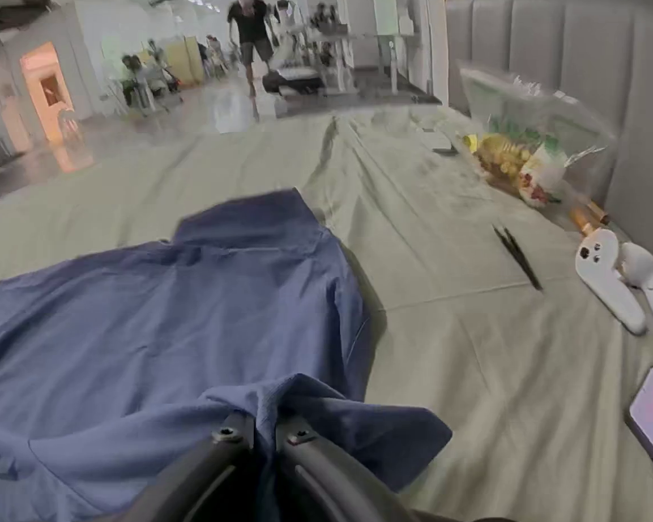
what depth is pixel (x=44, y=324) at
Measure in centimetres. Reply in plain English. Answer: Pixel (x=44, y=324) sits about 28.3 centimeters away.
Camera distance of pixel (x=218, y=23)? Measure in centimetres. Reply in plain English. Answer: Maybe 518.3 centimeters.
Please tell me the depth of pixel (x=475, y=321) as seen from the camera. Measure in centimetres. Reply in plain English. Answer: Approximately 27.8 centimeters.
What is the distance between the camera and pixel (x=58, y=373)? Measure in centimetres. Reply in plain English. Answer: Depth: 23.3 centimeters.
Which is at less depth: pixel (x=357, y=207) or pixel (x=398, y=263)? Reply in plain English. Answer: pixel (x=398, y=263)
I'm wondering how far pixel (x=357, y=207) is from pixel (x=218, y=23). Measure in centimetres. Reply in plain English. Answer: Around 706.7 centimeters.
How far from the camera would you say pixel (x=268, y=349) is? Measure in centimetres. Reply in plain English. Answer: Somewhere near 26.4 centimeters.
